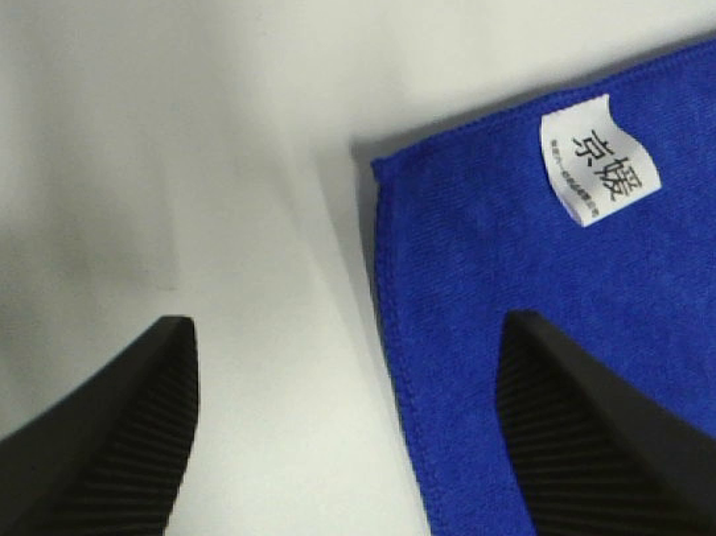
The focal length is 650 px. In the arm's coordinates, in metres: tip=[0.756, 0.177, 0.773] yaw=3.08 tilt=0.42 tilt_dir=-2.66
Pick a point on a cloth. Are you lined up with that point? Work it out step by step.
Cloth: pixel (661, 288)
Where the gripper would land: (283, 296)
Gap right in the image: about 0.119 m
Gap up in the image: about -0.008 m
Image right, in the arm's axes = (cos(yaw), sin(yaw)) = (cos(3.08), sin(3.08)) = (-0.998, 0.062)
Image up, in the arm's axes = (-sin(yaw), cos(yaw)) = (-0.062, -0.998)
Move = gap right * image right + gap up * image up = 0.119 * (-0.998, 0.062) + (-0.008) * (-0.062, -0.998) = (-0.118, 0.015) m
Target = tip + move = (0.756, 0.177) + (-0.118, 0.015) = (0.638, 0.192) m
Distance to move = sqrt((-0.118)^2 + 0.015^2) = 0.119 m
Lined up (within 0.02 m)? 0.119 >= 0.02, so no
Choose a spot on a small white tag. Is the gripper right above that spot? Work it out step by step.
Small white tag: pixel (600, 169)
Where the gripper would land: (283, 296)
Gap right in the image: about 0.085 m
Gap up in the image: about 0.030 m
Image right, in the arm's axes = (cos(yaw), sin(yaw)) = (cos(3.08), sin(3.08)) = (-0.998, 0.062)
Image up, in the arm's axes = (-sin(yaw), cos(yaw)) = (-0.062, -0.998)
Move = gap right * image right + gap up * image up = 0.085 * (-0.998, 0.062) + 0.030 * (-0.062, -0.998) = (-0.087, -0.025) m
Target = tip + move = (0.756, 0.177) + (-0.087, -0.025) = (0.669, 0.152) m
Distance to move = sqrt((-0.087)^2 + (-0.025)^2) = 0.091 m
Lined up (within 0.02 m)? 0.091 >= 0.02, so no
